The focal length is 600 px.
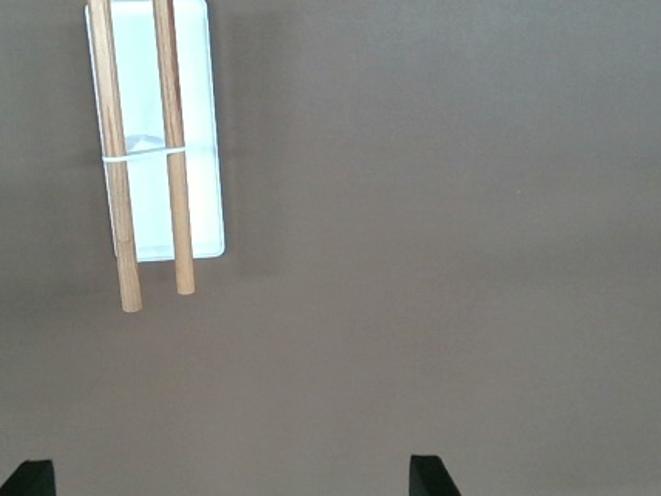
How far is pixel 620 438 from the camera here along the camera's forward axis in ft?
2.414

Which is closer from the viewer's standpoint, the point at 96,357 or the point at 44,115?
the point at 44,115

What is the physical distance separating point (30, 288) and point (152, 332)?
12.8 cm

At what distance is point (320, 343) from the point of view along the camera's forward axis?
0.636m

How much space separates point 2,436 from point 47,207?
0.845 ft

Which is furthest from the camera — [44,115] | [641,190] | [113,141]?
[641,190]

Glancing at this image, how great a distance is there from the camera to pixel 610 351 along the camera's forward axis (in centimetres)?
69.9

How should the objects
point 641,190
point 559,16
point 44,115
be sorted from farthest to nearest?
point 641,190
point 559,16
point 44,115

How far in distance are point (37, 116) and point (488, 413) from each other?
0.568 meters

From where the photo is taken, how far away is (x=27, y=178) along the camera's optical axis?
0.536m

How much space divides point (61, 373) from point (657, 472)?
0.704m

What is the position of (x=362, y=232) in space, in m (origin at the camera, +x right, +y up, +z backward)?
(0.031, 0.016, -0.609)

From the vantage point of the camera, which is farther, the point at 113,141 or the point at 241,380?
the point at 241,380

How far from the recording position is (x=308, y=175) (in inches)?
22.95

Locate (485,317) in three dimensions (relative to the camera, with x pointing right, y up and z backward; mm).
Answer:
(165, -74, -660)

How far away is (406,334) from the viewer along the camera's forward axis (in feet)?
2.132

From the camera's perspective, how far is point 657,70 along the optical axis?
61.4cm

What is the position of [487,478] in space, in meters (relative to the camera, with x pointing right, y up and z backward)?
(0.182, -0.270, -0.721)

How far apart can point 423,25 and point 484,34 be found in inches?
2.33

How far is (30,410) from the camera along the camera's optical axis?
601mm

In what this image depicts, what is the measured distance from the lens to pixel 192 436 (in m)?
0.642

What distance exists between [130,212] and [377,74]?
27.0 centimetres
